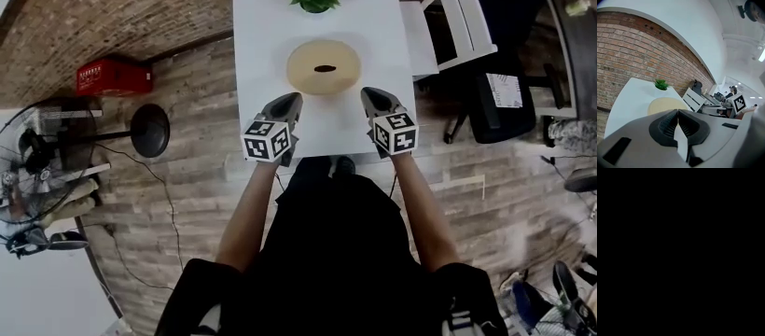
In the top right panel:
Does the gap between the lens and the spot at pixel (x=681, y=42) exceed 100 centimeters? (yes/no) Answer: No.
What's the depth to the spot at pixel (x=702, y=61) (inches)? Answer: 36 inches.
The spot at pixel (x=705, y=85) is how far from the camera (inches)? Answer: 72 inches.
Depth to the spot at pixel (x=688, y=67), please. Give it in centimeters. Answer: 92 centimeters.
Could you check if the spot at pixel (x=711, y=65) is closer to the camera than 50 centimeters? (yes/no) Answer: No.
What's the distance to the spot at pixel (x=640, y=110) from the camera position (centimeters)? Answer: 22 centimeters.
